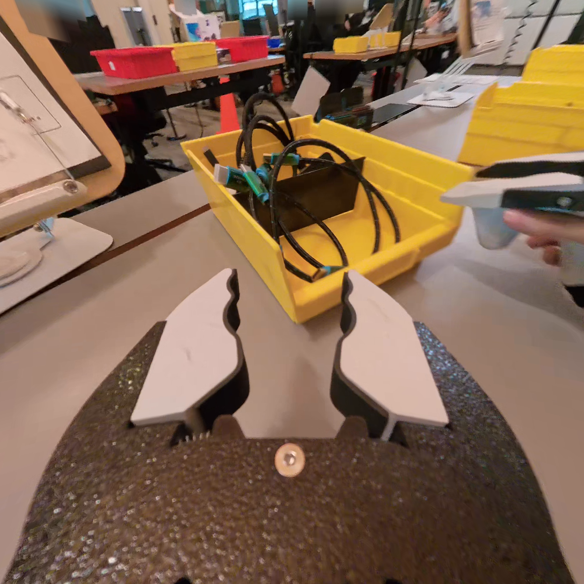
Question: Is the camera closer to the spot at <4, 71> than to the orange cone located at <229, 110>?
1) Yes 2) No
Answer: 1) Yes

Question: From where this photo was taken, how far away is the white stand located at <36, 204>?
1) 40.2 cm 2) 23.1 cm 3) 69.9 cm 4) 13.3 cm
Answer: 2) 23.1 cm

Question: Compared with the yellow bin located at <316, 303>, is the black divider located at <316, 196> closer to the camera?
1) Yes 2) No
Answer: 2) No

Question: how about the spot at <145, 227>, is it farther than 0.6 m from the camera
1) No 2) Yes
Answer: 1) No

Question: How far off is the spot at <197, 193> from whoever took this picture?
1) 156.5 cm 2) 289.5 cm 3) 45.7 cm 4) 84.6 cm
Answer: 3) 45.7 cm

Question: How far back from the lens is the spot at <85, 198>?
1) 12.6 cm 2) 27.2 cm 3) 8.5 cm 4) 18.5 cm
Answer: 2) 27.2 cm

